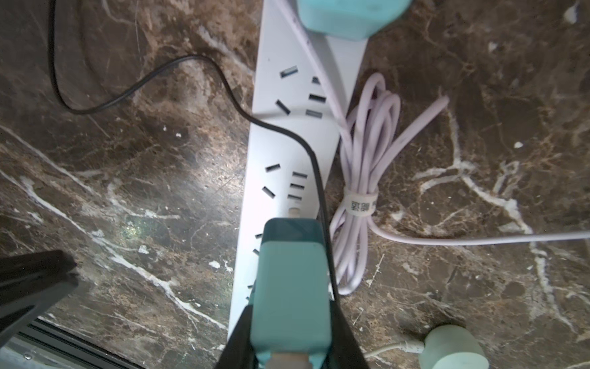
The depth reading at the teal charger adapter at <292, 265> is 81 mm.
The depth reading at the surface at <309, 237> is 89 mm.
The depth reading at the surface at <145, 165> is 155 mm.
